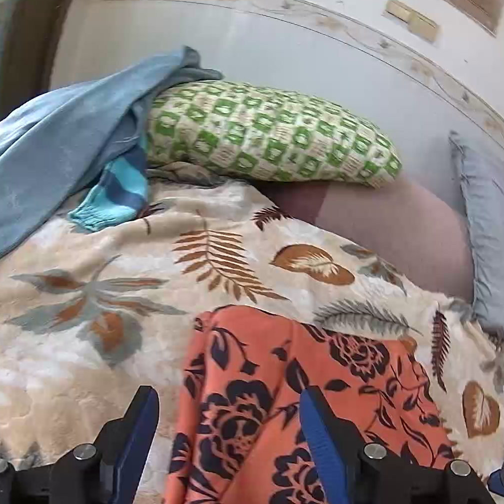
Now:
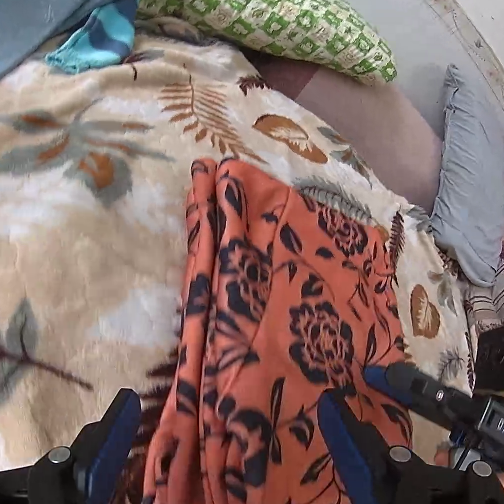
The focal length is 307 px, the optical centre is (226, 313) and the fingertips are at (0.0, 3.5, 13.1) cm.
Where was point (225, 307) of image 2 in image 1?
[197, 464]
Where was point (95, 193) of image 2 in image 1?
[103, 354]
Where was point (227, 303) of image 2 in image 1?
[199, 460]
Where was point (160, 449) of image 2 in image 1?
out of view
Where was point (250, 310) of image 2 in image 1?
[222, 466]
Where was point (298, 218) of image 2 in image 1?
[304, 354]
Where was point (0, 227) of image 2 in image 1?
[19, 379]
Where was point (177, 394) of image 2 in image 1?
out of view
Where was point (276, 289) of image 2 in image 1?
[263, 439]
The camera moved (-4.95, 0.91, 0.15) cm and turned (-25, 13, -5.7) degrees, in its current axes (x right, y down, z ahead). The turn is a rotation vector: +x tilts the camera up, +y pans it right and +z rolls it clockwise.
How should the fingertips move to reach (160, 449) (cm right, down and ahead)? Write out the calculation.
In image 1: out of view, so can't triangulate
Depth ≈ 13.7 cm
Right of the camera ≈ -3.2 cm
Down from the camera ≈ 6.6 cm
Offset = (right, down, depth) − fingertips = (-3.2, 6.6, 13.7) − (0.0, 3.5, 13.1) = (-3.2, 3.1, 0.6) cm
Between the fingers? no
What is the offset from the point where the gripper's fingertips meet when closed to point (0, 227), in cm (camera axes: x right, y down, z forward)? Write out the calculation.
In image 1: (19, 379)
Lens distortion: noticeable, but triangulation still works here
Corrected for the turn = (19, 379) rotated by (25, -13, 5.7) degrees = (-109, 212)
Disparity in x = -109 − 0 = -109 px
Pixels from centre = -109 − 226 = -335 px
Depth = (focal length × move right − pixels from centre × move ahead) / disparity = (307 × (-4.95) − (-335) × 0.15) / (-109) = (-1519.65 − (-50.25)) / (-109) = -1469.4 / (-109) = 13.5 cm
Right of the camera ≈ -12.9 cm
Down from the camera ≈ -4.9 cm
Offset = (right, down, depth) − fingertips = (-12.9, -4.9, 13.5) − (0.0, 3.5, 13.1) = (-12.9, -8.4, 0.4) cm
Between the fingers? no
